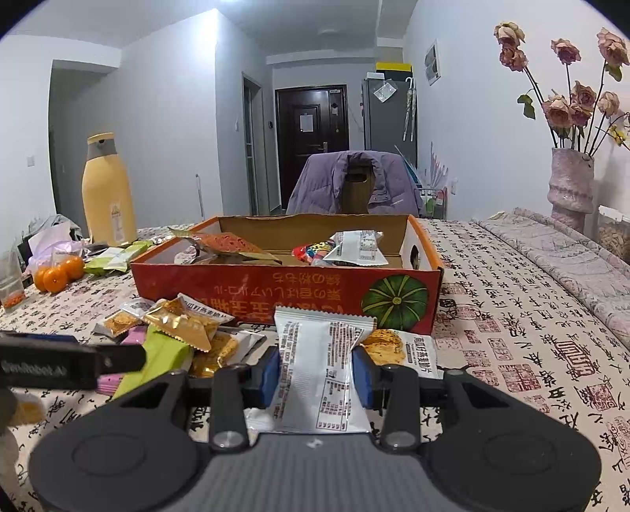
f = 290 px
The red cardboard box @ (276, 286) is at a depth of 0.261 m.
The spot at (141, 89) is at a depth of 2.245 m.
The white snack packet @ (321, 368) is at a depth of 0.141 m.
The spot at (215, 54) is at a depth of 2.116 m.
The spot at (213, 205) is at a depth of 2.778 m.
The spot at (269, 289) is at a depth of 0.263 m.
